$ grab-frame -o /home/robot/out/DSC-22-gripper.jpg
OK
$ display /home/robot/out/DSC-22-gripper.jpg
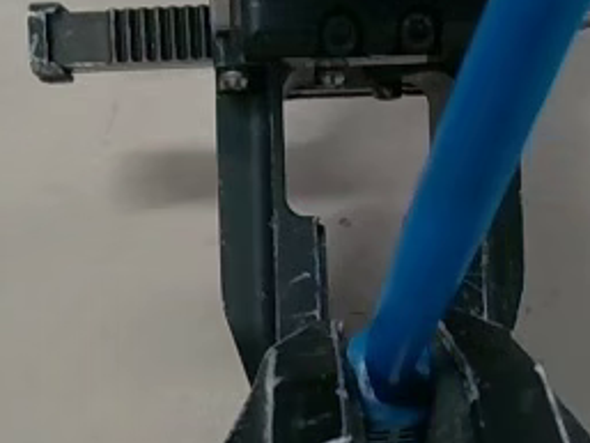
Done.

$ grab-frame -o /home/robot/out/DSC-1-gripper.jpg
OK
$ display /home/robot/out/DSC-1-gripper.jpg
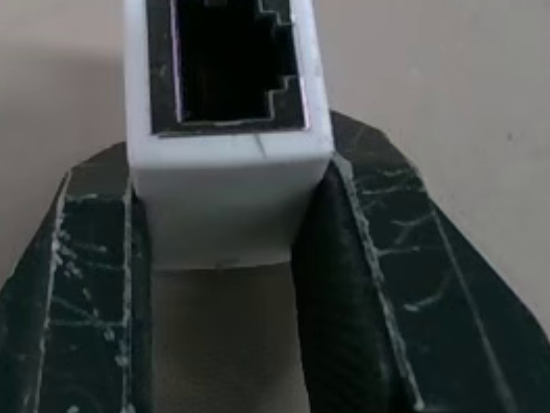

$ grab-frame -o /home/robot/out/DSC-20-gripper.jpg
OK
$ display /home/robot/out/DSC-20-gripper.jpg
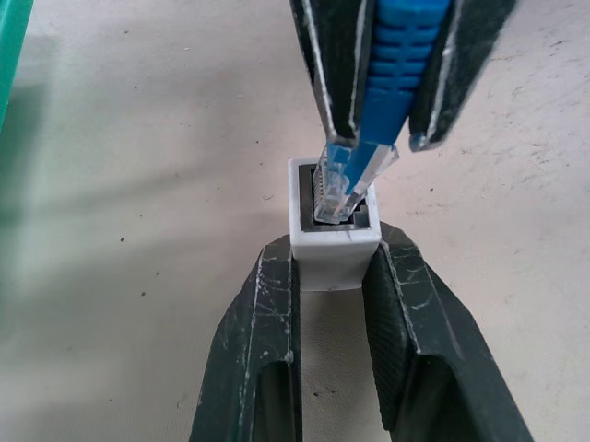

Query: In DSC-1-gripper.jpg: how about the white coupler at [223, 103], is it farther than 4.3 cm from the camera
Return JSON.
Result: {"value": true}
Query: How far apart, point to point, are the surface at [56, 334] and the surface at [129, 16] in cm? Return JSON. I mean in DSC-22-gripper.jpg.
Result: {"value_cm": 5.5}
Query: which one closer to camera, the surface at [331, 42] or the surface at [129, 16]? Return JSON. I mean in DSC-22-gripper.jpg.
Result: {"value": "surface at [331, 42]"}
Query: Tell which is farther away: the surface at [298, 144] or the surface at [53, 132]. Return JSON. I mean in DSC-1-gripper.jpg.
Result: {"value": "surface at [53, 132]"}
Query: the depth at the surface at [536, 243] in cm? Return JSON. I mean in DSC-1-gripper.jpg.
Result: {"value_cm": 10.9}
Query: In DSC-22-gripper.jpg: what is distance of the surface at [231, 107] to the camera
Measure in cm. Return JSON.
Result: {"value_cm": 12.6}
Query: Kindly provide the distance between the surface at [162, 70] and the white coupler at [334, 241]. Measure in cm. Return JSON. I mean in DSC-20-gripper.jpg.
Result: {"value_cm": 11.8}
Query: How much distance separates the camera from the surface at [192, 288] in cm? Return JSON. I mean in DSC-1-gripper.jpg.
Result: {"value_cm": 9.9}
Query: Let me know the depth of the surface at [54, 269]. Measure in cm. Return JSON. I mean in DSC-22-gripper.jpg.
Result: {"value_cm": 16.2}
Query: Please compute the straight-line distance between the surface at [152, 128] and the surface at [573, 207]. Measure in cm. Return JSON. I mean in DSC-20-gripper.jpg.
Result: {"value_cm": 14.6}
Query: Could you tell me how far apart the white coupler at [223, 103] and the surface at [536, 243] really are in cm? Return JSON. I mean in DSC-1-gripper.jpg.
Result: {"value_cm": 4.5}
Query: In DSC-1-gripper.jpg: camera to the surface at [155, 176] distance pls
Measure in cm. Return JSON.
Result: {"value_cm": 7.6}
